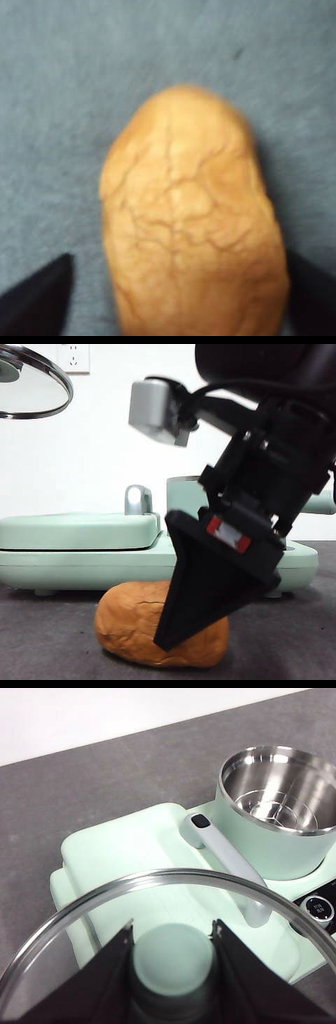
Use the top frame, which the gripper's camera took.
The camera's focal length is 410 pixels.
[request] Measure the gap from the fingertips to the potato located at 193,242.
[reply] 21 mm.
